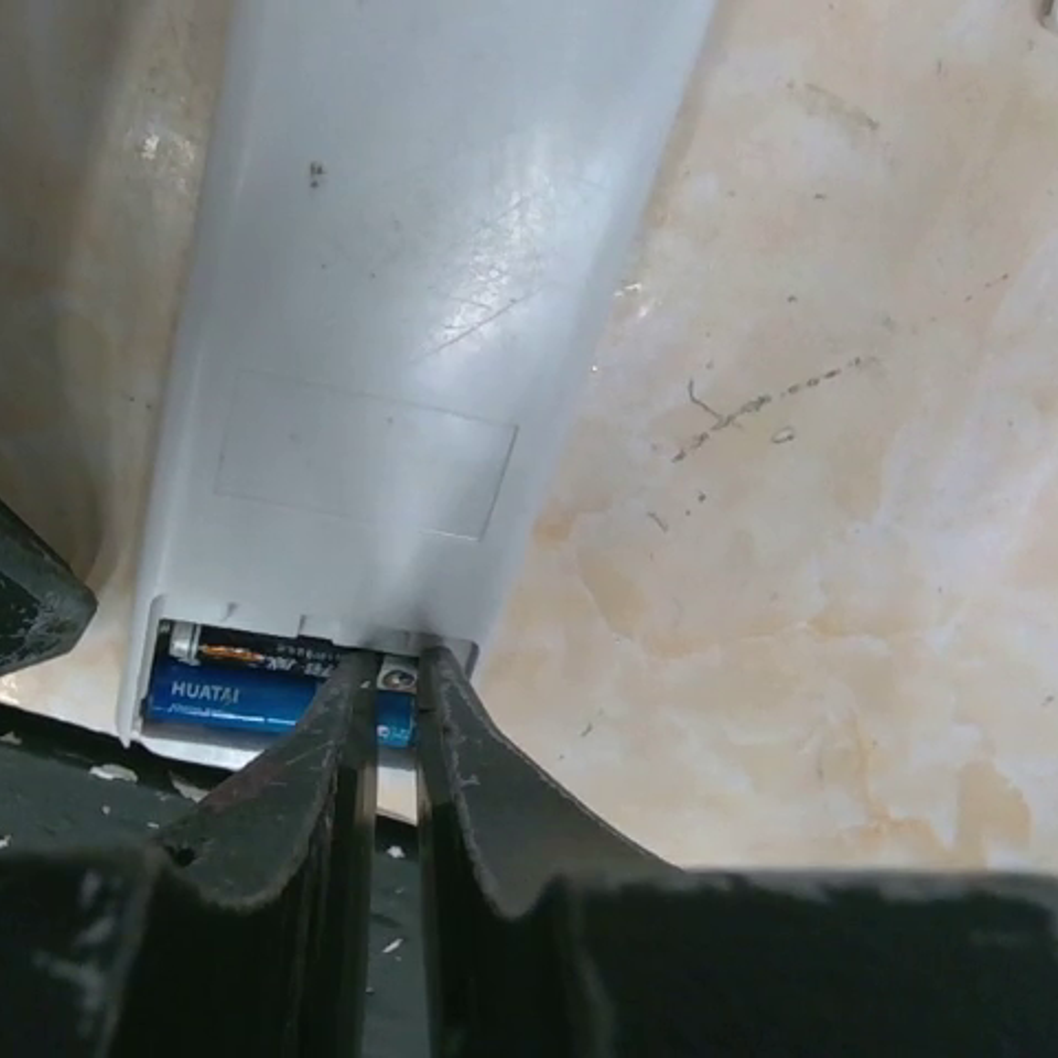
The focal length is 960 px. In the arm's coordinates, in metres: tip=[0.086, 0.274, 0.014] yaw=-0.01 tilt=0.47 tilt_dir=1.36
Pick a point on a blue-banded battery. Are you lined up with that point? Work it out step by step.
Blue-banded battery: pixel (243, 702)
Going straight down, the gripper lands at: (387, 630)
Offset right in the picture: about -0.024 m
Offset up in the picture: about -0.004 m
Picture right, in the arm's axes = (cos(yaw), sin(yaw)) = (cos(-0.01), sin(-0.01)) = (1.000, -0.010)
Picture up, in the arm's axes = (-sin(yaw), cos(yaw)) = (0.010, 1.000)
Move = offset right * picture right + offset up * picture up = -0.024 * (1.000, -0.010) + (-0.004) * (0.010, 1.000) = (-0.024, -0.004) m
Goal = tip + move = (0.086, 0.274) + (-0.024, -0.004) = (0.062, 0.270) m
Length of the move = sqrt((-0.024)^2 + (-0.004)^2) = 0.024 m
Lined up (within 0.02 m)? 0.024 >= 0.02, so no
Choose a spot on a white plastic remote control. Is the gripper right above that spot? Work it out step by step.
White plastic remote control: pixel (411, 331)
Going straight down, the gripper lands at: (387, 630)
Offset right in the picture: about 0.000 m
Offset up in the picture: about 0.054 m
Picture right, in the arm's axes = (cos(yaw), sin(yaw)) = (cos(-0.01), sin(-0.01)) = (1.000, -0.010)
Picture up, in the arm's axes = (-sin(yaw), cos(yaw)) = (0.010, 1.000)
Move = offset right * picture right + offset up * picture up = 0.000 * (1.000, -0.010) + 0.054 * (0.010, 1.000) = (0.001, 0.054) m
Goal = tip + move = (0.086, 0.274) + (0.001, 0.054) = (0.087, 0.328) m
Length of the move = sqrt(0.001^2 + 0.054^2) = 0.054 m
Lined up (within 0.02 m)? 0.054 >= 0.02, so no
